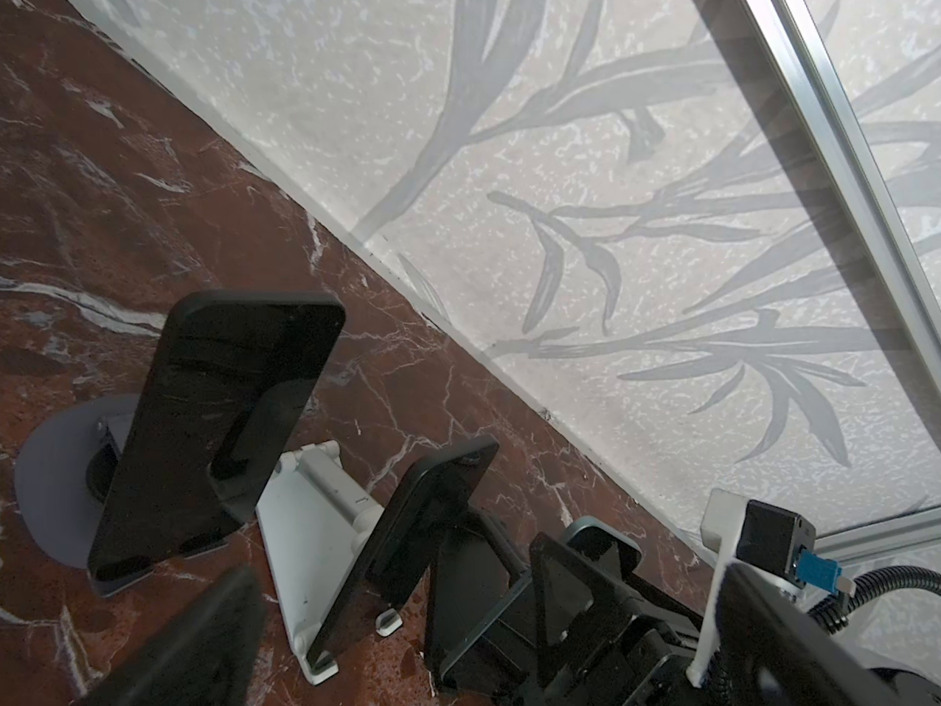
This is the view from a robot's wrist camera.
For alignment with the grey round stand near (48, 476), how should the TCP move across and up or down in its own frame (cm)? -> 21.4 centimeters to the left; 8.8 centimeters down
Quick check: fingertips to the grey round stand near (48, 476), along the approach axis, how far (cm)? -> about 12.4 centimeters
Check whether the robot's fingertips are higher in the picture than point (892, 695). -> yes
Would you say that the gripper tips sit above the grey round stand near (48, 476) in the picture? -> no
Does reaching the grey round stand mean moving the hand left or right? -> left
